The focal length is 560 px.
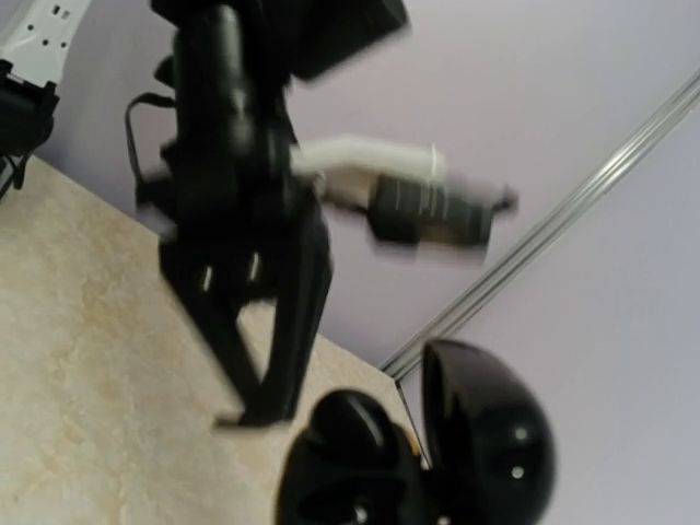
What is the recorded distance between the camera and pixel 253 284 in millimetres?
231

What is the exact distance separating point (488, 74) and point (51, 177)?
0.618m

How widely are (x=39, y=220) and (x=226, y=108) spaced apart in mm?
429

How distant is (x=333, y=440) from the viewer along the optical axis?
0.093 m

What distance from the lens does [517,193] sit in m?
0.916

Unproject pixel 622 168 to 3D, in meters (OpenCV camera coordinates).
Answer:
(0.485, -0.163, 0.906)

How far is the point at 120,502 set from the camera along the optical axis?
0.399m

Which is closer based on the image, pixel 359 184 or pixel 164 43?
pixel 359 184

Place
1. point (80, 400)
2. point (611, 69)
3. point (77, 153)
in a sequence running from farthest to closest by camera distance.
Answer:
point (611, 69)
point (77, 153)
point (80, 400)

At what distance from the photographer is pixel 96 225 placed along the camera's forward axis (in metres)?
0.653

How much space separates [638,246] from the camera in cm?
82.1

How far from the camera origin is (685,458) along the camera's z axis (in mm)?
610

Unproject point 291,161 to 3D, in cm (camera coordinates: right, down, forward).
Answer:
(-2.3, -4.4, 23.7)

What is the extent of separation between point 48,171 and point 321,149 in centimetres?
55.9

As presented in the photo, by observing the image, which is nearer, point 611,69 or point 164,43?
point 164,43

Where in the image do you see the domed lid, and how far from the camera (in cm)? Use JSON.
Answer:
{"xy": [487, 438], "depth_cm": 7.7}

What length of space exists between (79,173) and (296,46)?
0.590 meters

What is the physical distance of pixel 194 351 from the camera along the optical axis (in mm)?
622
